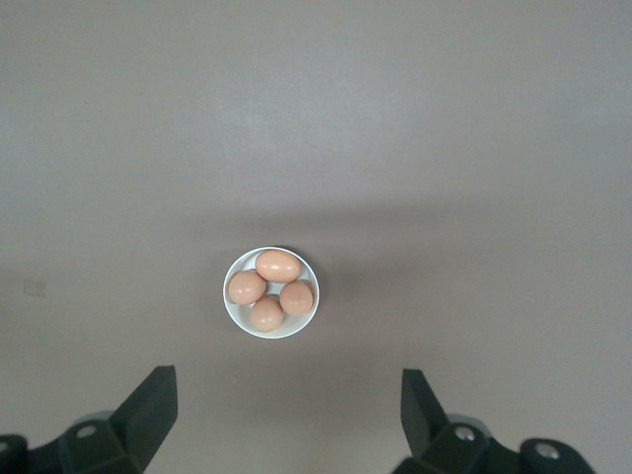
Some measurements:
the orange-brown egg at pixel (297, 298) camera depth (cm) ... 47.1
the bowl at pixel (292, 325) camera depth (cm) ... 48.5
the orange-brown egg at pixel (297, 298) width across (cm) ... 4.2
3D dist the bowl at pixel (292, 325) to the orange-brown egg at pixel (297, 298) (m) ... 0.039
